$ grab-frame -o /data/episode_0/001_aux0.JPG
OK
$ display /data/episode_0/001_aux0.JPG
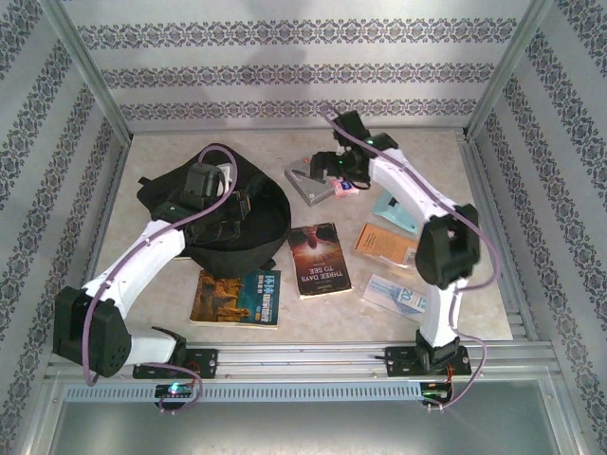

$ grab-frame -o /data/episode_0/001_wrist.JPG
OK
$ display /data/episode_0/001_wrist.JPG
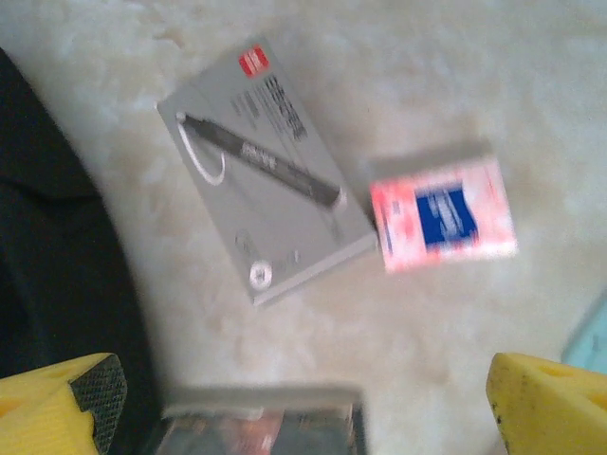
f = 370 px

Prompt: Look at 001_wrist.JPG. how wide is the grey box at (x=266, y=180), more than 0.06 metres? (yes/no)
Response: Yes

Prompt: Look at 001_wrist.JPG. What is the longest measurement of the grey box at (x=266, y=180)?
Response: About 0.147 metres

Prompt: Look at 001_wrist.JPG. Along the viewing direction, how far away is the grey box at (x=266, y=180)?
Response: About 0.225 metres

